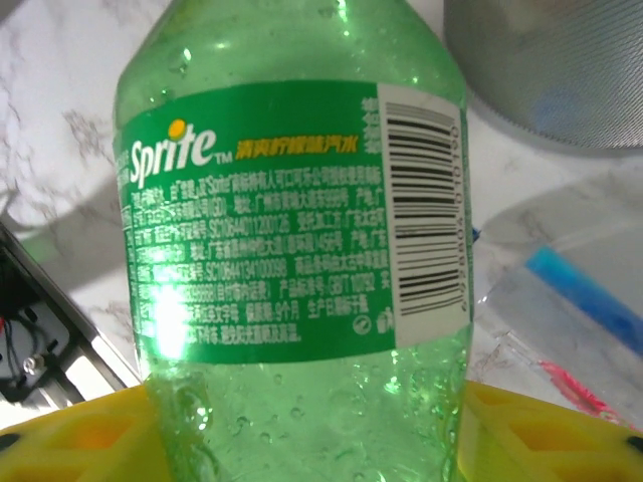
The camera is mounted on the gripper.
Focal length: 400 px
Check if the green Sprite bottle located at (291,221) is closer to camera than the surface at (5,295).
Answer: yes
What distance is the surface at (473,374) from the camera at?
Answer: 24.9 cm
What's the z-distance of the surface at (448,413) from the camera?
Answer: 7.0 cm
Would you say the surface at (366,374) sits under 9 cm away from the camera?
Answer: yes
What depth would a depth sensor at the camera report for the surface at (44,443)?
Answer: 6.2 cm
